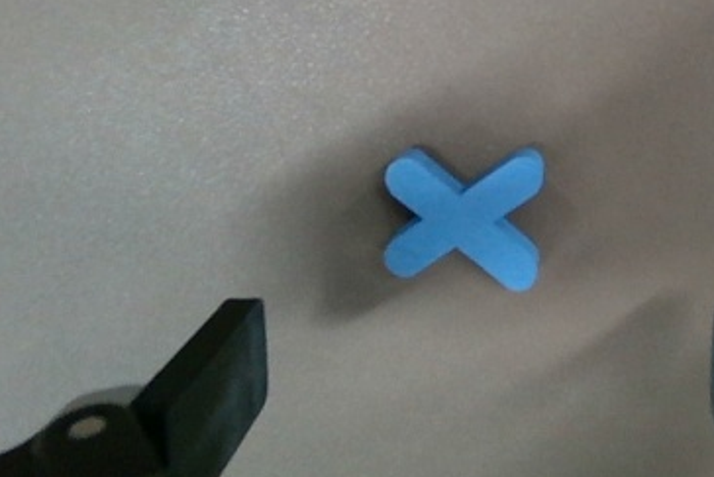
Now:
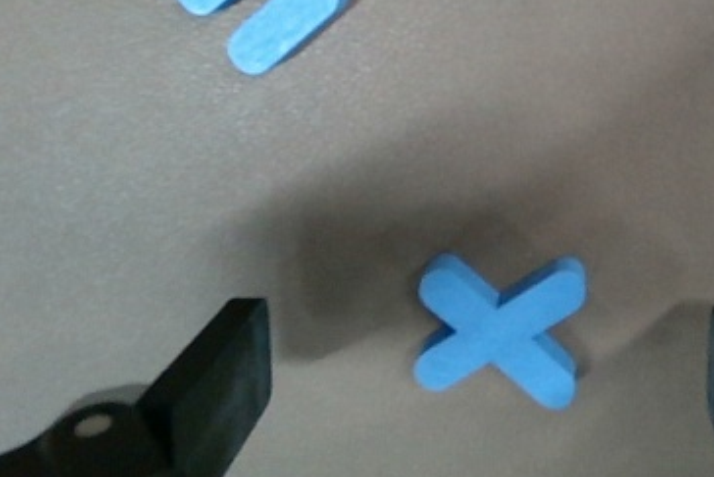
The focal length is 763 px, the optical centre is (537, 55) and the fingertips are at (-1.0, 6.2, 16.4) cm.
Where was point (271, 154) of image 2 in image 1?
[243, 58]
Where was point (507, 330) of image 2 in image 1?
[470, 216]
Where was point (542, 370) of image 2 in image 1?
[505, 254]
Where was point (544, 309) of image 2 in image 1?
[504, 194]
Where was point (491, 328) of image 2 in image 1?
[455, 215]
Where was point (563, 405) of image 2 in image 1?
[526, 287]
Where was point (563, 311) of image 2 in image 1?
[522, 195]
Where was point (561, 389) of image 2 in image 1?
[524, 272]
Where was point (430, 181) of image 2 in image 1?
[394, 79]
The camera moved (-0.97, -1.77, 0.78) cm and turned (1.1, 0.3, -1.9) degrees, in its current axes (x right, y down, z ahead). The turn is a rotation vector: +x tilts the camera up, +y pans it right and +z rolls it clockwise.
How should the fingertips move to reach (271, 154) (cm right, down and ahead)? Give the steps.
Same point in image 1: (243, 58)
Lens distortion: small
With the camera's turn undone = (243, 58) rotated by (-1.1, -0.3, 1.9) degrees = (238, 63)
Shift in y = 63 − 154 = -91 px
Pixels from centre = 63 − 55 = 8 px
Depth = (focal length × move down − pixels from centre × move ahead) ÷ shift = (763 × (-1.77) − 8 × 0.78) ÷ (-91) = (-1350.51 − 6.24) ÷ (-91) = -1356.75 ÷ (-91) = 14.9 cm
Right of the camera = (x − centre x) × depth ÷ focal length = (271 − 537) × 14.9 ÷ 763 = -5.2 cm
Down from the camera = (y − centre y) × depth ÷ focal length = (154 − 55) × 14.9 ÷ 763 = 1.9 cm
Offset = (right, down, depth) − fingertips = (-5.2, 1.9, 14.9) − (-1.0, 6.2, 16.4) = (-4.2, -4.3, -1.5) cm
Is that point where the fingertips would close? no
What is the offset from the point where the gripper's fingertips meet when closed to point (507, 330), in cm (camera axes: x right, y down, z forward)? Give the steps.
Same point in image 1: (470, 216)
Lens distortion: small
With the camera's turn undone = (470, 216) rotated by (-1.1, -0.3, 1.9) degrees = (460, 229)
Shift in y = 229 − 330 = -101 px
Pixels from centre = 229 − 55 = 174 px
Depth = (focal length × move down − pixels from centre × move ahead) ÷ shift = (763 × (-1.77) − 174 × 0.78) ÷ (-101) = (-1350.51 − 135.72) ÷ (-101) = -1486.23 ÷ (-101) = 14.7 cm
Right of the camera = (x − centre x) × depth ÷ focal length = (507 − 537) × 14.7 ÷ 763 = -0.6 cm
Down from the camera = (y − centre y) × depth ÷ focal length = (330 − 55) × 14.7 ÷ 763 = 5.3 cm
Offset = (right, down, depth) − fingertips = (-0.6, 5.3, 14.7) − (-1.0, 6.2, 16.4) = (0.4, -0.9, -1.7) cm
Is that point where the fingertips would close? yes
